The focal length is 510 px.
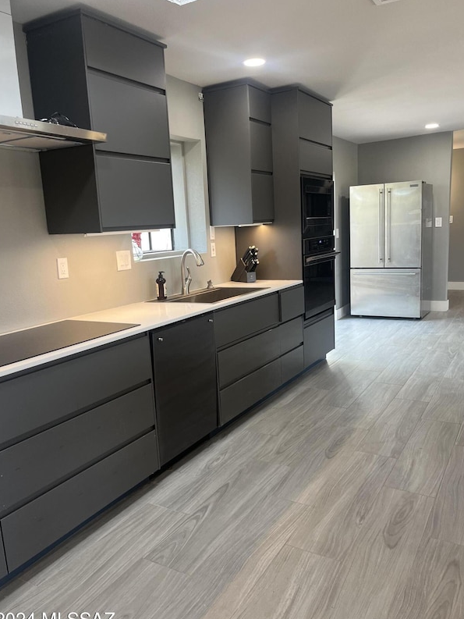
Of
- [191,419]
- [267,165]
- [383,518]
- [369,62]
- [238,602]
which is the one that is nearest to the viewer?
[238,602]

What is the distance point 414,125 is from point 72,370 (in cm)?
532

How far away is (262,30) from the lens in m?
2.83

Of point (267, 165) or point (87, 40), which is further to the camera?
point (267, 165)

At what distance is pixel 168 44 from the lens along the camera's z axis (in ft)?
9.75

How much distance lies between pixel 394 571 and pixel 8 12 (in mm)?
2798

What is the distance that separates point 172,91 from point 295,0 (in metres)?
1.31

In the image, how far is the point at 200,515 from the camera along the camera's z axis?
92.8 inches

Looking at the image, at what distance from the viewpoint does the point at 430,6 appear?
261cm

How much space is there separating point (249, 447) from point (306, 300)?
1628 millimetres

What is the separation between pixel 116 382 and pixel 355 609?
1.34 metres

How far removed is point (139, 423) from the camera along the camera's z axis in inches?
98.4

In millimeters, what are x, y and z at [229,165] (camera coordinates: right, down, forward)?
(-18, -1100, 3891)

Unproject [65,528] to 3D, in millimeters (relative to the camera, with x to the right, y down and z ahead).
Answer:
(-703, 928, 2120)

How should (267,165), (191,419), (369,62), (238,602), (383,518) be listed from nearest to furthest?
(238,602) → (383,518) → (191,419) → (369,62) → (267,165)

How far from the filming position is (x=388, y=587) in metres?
1.84

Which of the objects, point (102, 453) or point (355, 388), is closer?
point (102, 453)

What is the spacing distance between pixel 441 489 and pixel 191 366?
1.44 m

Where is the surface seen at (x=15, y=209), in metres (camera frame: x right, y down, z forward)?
(-1.08, -0.50, 2.51)

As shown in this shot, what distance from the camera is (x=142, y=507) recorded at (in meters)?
2.44

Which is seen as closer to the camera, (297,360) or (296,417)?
(296,417)

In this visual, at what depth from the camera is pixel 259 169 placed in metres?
3.96

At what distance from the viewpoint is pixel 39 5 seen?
238 cm
